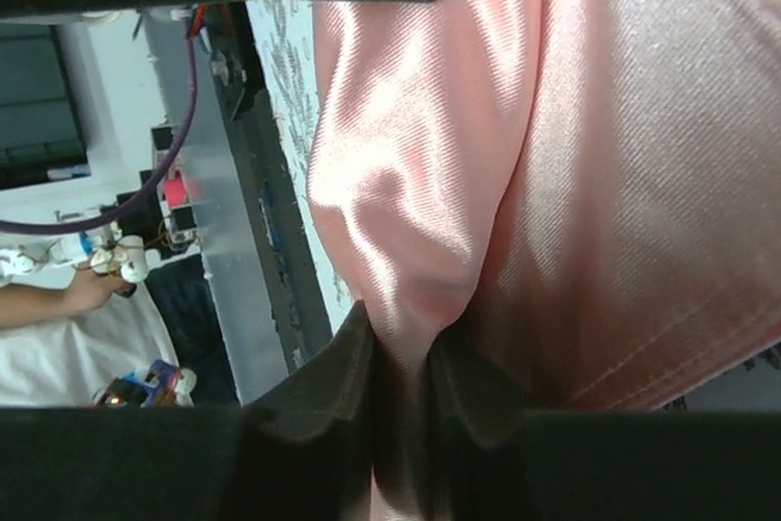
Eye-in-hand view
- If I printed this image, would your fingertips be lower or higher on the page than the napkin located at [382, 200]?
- lower
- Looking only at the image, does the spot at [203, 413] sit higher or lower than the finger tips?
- lower
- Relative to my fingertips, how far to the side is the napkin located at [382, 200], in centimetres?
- left: 0.4 cm
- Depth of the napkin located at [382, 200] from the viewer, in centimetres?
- about 10.4 cm
